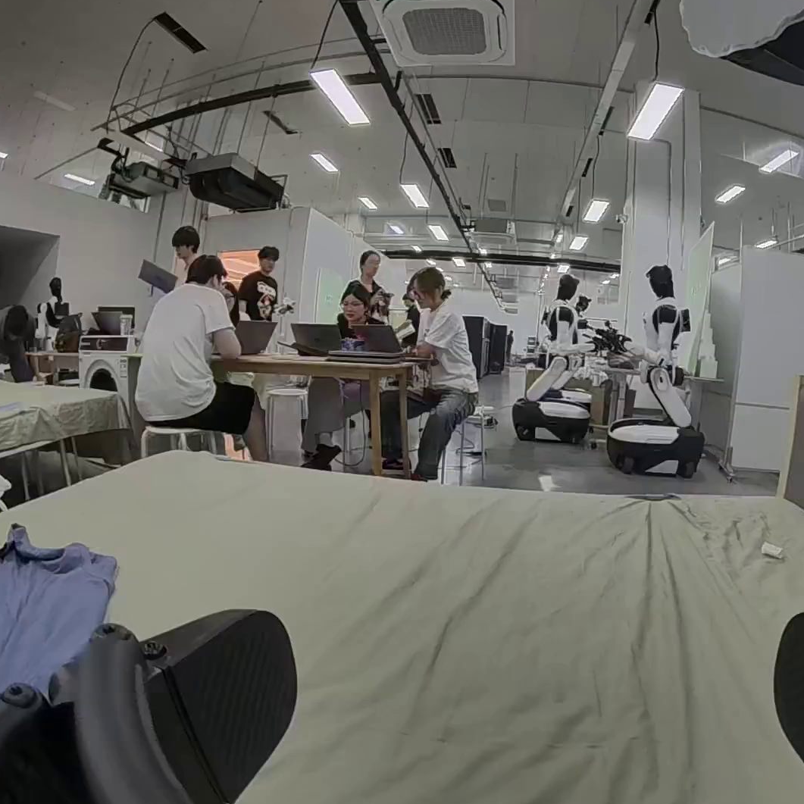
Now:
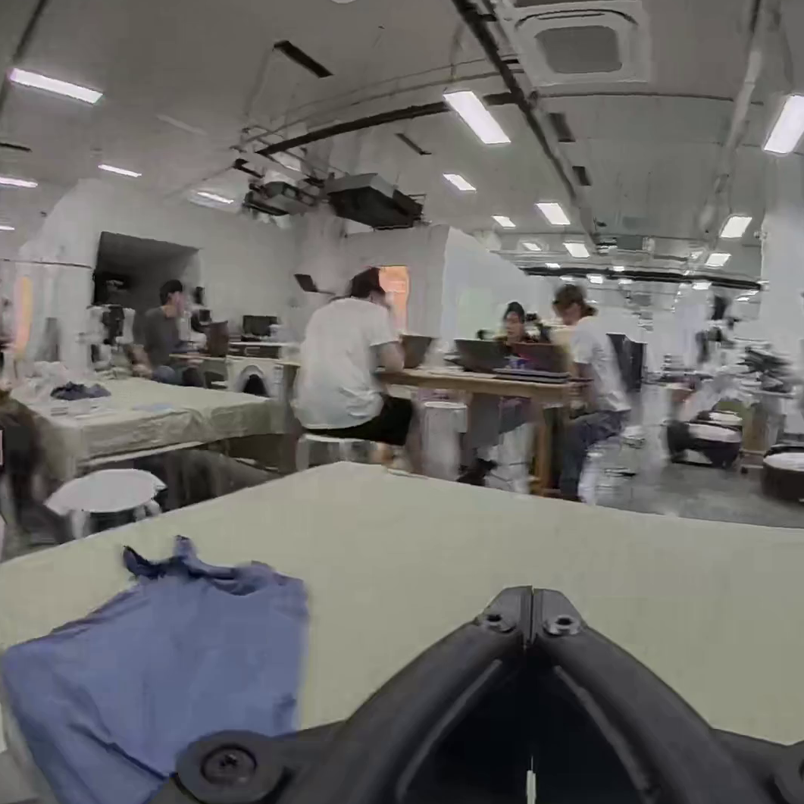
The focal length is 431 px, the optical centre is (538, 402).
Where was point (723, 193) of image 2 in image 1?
[586, 177]
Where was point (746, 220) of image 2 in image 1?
[606, 204]
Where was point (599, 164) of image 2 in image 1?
[465, 147]
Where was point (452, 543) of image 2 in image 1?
[257, 520]
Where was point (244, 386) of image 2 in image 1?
[92, 381]
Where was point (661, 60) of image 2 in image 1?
[527, 44]
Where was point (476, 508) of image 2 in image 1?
[294, 489]
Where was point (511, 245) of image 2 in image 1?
[376, 227]
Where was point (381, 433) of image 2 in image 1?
[222, 423]
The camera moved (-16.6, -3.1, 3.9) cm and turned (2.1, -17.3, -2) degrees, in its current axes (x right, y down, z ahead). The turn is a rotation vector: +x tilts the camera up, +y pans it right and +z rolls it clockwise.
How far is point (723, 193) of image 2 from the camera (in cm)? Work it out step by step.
Match in image 1: (586, 177)
Lens distortion: too large to triangulate
Estimated depth ~ 632.7 cm
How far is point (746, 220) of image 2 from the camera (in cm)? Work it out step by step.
Match in image 1: (606, 204)
Lens distortion: too large to triangulate
Estimated depth ~ 606.7 cm
